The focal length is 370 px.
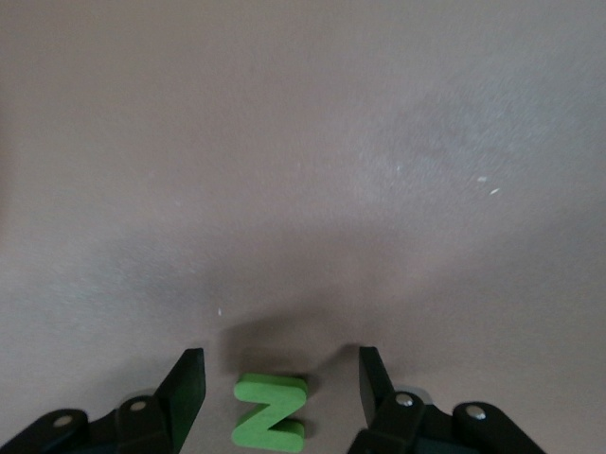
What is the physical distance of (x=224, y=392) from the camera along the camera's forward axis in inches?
6.62

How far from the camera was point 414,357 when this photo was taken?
0.530 ft

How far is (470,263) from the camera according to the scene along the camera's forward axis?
0.159 m

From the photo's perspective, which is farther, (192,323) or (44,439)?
(192,323)

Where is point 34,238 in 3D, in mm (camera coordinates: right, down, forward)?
(-129, 5, 173)

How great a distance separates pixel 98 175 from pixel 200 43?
77mm

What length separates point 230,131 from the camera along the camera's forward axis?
16.6 cm

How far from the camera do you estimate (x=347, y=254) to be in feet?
0.534

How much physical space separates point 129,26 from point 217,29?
0.042m

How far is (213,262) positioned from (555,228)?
151mm

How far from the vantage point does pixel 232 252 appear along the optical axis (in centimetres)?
16.6

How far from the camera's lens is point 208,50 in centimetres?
16.6

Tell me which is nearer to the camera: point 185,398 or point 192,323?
point 185,398

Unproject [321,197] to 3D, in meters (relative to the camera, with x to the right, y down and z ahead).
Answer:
(0.007, -0.014, 0.163)

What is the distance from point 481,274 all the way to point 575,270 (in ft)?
0.130

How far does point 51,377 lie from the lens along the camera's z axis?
174mm

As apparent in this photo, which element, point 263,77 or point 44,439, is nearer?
point 44,439

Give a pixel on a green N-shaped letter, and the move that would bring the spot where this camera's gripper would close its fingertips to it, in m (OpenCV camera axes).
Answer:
[271,423], offset (-0.004, 0.026, -0.004)
